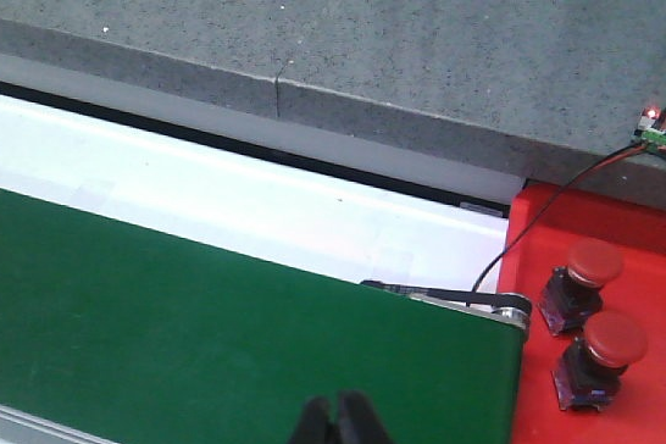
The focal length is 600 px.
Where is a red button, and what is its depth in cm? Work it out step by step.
Pixel: (617, 342)
Edge pixels: (606, 311), (624, 364)
Apparent size = √((624 − 606)² + (364 − 311)²) = 56 px
True size ≈ 3.5 cm
Depth = focal length × true size ÷ apparent size = 600 × 3.5 ÷ 56 = 37.5 cm
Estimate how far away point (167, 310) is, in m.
0.383
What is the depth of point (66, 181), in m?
0.550
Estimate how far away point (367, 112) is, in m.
0.490
